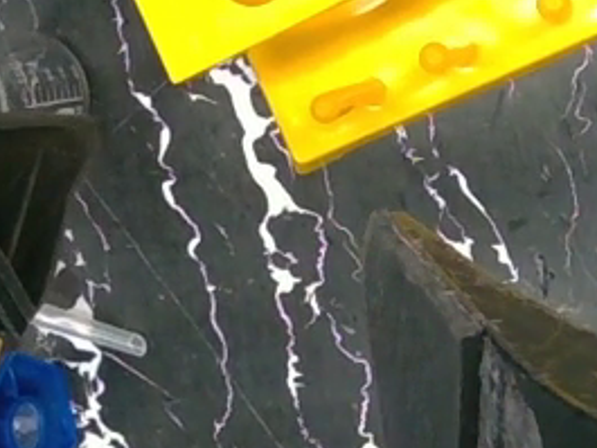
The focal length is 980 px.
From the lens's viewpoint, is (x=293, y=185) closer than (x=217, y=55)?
No

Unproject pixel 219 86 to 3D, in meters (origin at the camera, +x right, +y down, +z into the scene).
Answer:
(-0.029, -0.051, 0.354)

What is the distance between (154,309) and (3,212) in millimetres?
114

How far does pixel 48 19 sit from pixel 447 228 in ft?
0.556

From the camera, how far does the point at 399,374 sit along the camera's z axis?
0.129 m

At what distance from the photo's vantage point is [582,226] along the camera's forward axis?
0.333m

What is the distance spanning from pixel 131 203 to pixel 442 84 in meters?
0.128

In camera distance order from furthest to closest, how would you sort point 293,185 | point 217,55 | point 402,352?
point 293,185, point 217,55, point 402,352

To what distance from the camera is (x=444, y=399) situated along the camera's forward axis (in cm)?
10.7

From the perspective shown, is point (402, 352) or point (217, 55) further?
point (217, 55)

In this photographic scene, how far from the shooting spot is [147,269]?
1.234 ft

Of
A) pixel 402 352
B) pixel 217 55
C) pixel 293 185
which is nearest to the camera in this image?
pixel 402 352

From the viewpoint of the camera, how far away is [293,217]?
0.357 m

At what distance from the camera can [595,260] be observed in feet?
1.096

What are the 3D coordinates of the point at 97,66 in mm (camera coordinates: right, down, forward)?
(-77, -60, 365)

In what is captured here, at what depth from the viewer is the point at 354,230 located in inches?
13.87

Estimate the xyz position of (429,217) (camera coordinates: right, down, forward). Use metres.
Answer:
(0.044, -0.003, 0.345)

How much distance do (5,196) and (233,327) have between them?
0.399 ft

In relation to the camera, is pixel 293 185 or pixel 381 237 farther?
pixel 293 185

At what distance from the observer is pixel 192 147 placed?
1.187 feet

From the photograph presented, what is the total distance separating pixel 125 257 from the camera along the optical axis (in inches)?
14.86

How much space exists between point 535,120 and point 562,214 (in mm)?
33

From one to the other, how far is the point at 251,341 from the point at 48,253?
9.8cm
